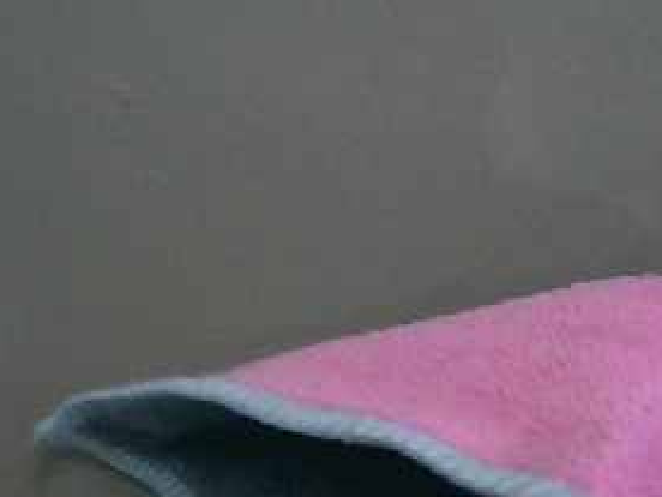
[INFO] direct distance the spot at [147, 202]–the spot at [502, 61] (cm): 9
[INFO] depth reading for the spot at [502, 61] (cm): 26
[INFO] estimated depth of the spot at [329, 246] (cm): 26
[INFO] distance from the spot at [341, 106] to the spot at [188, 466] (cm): 9
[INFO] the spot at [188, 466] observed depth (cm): 27
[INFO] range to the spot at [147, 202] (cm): 27
